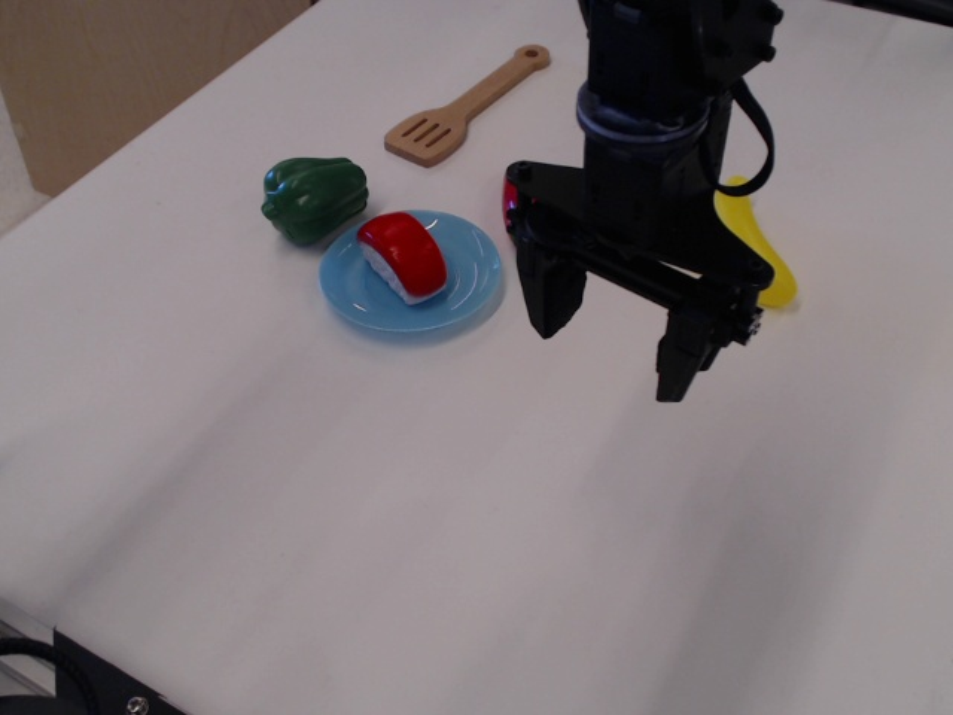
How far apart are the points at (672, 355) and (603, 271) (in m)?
0.04
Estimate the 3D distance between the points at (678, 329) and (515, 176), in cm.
7.9
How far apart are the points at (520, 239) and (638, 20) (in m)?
0.10
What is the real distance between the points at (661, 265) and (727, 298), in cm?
2.9
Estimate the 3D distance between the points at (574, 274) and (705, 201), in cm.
6.3
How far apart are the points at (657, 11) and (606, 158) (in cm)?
5.1
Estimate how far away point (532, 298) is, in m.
0.34
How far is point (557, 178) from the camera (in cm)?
32.0
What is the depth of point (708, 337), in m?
0.30
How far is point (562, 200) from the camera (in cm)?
31.2
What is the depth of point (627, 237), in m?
0.29
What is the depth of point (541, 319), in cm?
34.9
